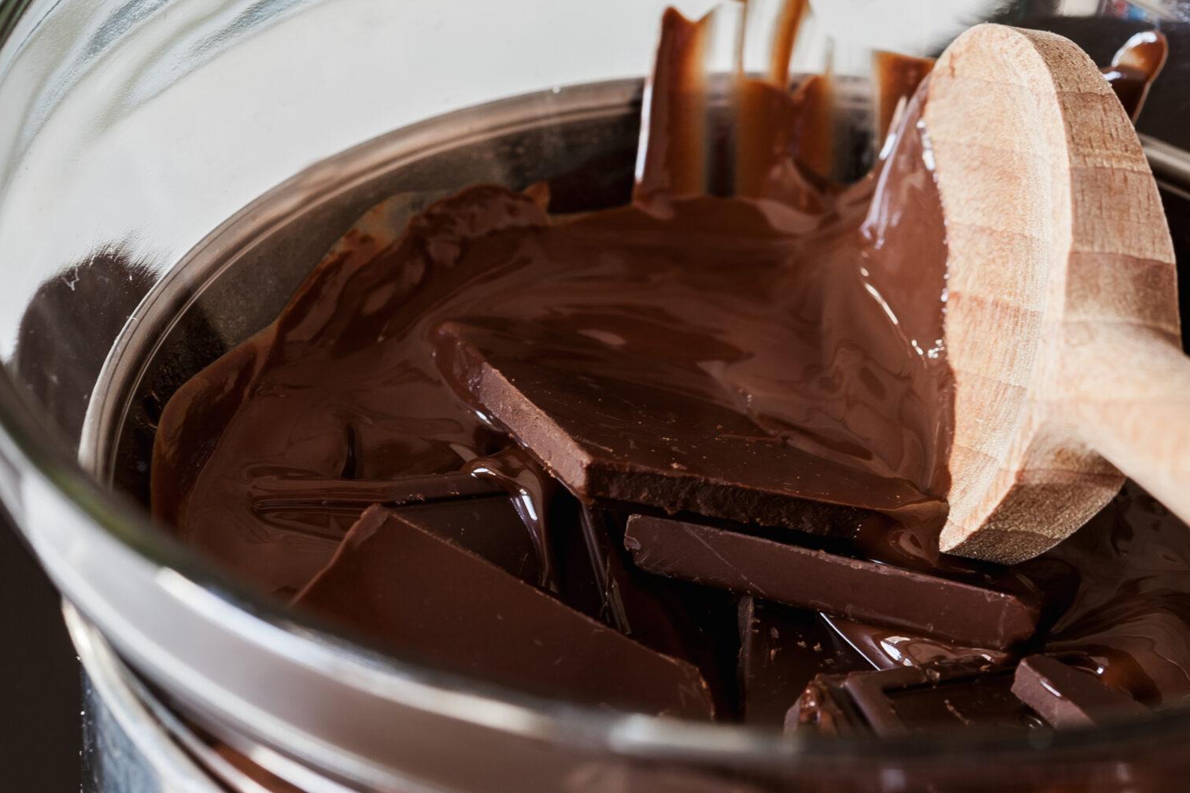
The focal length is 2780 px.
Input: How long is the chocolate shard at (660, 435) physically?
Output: I make the chocolate shard at (660, 435) about 6.8cm.
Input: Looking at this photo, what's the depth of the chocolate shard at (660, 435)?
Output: The depth is 36.2cm.
